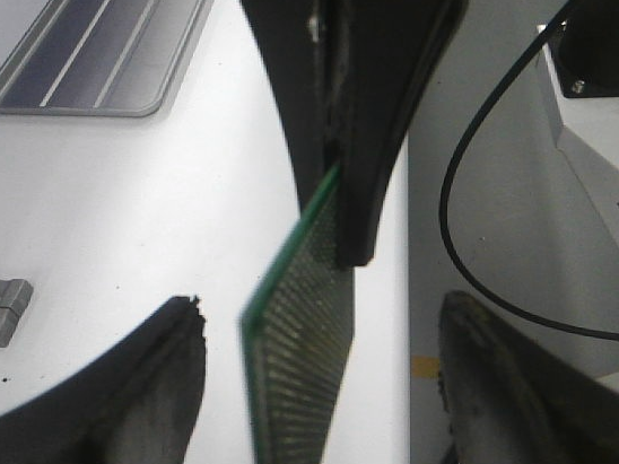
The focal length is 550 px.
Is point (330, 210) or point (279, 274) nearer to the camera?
point (279, 274)

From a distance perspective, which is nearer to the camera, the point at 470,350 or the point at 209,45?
the point at 470,350

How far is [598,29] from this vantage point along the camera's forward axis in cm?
35.7

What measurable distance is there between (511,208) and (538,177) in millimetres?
123

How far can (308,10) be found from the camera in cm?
11.0

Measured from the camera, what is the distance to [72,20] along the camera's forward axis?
49.9 centimetres

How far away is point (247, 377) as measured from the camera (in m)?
0.078

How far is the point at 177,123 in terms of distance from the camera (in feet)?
1.348

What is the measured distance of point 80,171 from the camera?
0.391m

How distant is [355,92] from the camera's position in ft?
0.367

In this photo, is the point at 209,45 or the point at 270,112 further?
the point at 209,45

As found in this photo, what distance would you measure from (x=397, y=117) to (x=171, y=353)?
6.3cm

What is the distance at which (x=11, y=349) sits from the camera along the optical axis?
314 mm

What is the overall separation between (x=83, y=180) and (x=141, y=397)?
0.331 m

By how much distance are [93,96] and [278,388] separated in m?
0.406

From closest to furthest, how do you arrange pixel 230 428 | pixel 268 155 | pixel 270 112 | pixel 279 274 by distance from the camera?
pixel 279 274 → pixel 230 428 → pixel 268 155 → pixel 270 112

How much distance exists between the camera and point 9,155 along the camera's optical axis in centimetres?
40.6

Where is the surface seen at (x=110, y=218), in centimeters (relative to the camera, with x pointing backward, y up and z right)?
(-36.3, 0.9, -13.0)

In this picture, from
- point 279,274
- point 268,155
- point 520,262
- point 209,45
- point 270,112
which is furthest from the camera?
point 520,262

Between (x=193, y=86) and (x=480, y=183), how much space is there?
1103 mm

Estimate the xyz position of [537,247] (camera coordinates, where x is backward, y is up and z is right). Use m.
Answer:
(-1.279, -0.036, 0.523)

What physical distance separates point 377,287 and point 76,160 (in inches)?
9.28

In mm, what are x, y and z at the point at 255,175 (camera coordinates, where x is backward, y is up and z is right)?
(-373, 38, -36)
